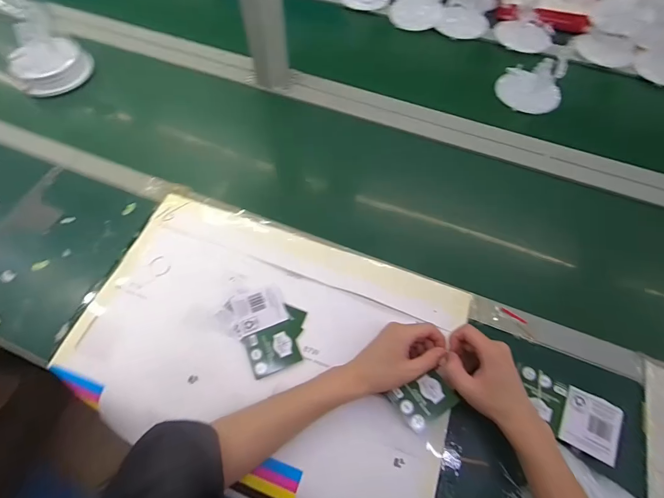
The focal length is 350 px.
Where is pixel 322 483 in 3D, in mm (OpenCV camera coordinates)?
(-12, 287, 431)

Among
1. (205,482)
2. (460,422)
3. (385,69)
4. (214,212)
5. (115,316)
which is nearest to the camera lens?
(205,482)

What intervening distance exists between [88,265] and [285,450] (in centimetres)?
43.6

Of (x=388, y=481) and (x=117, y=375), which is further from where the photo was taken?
(x=117, y=375)

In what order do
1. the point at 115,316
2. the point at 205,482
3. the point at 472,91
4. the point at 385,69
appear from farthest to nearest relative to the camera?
the point at 385,69, the point at 472,91, the point at 115,316, the point at 205,482

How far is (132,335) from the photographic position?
1.690 feet

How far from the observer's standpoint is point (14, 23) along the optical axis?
28.22 inches

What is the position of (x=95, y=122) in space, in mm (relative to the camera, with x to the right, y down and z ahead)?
(-596, -318, 888)

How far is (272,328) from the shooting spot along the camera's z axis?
0.517 m

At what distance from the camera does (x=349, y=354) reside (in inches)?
20.01

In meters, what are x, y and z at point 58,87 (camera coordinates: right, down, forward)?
(-0.600, -0.353, 0.771)

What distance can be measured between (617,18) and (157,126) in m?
1.138

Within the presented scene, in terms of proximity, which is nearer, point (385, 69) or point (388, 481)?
point (388, 481)

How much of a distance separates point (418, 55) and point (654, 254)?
2.519 ft

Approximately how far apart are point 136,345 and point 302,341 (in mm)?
239

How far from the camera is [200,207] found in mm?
618

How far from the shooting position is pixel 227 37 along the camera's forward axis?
1.224m

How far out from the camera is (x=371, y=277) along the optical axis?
0.566 m

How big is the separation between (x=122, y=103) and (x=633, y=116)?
4.304ft

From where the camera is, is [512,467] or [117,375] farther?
[117,375]

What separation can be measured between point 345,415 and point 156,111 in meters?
0.879

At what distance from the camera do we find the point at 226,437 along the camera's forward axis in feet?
1.451

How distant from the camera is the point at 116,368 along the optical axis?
19.37 inches
